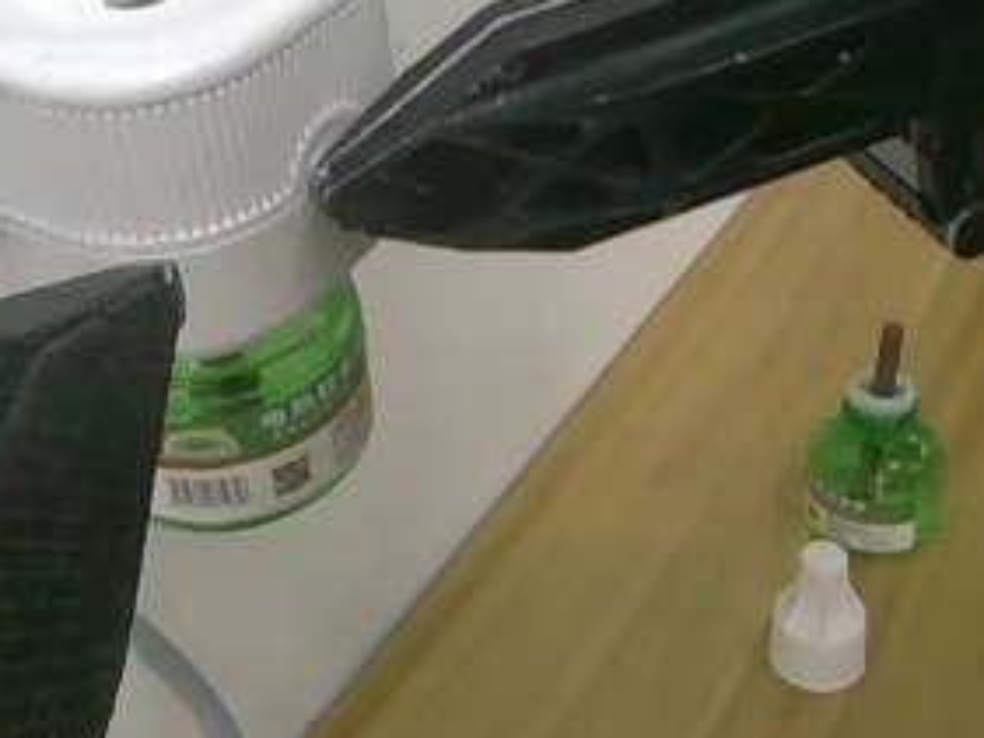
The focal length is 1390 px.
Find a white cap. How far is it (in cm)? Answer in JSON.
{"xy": [817, 617], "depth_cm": 39.2}
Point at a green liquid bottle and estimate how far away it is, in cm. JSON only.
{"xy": [274, 393], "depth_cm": 17.4}
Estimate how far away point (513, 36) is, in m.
0.157
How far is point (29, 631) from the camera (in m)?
0.074
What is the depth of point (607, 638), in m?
0.428
